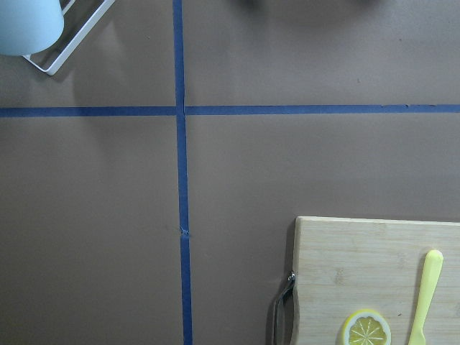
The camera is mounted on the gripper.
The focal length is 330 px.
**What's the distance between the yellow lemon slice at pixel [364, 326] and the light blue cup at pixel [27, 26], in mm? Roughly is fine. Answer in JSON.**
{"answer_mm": 433}

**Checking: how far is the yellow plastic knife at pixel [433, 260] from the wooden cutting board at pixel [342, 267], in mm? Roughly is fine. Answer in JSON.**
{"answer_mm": 108}

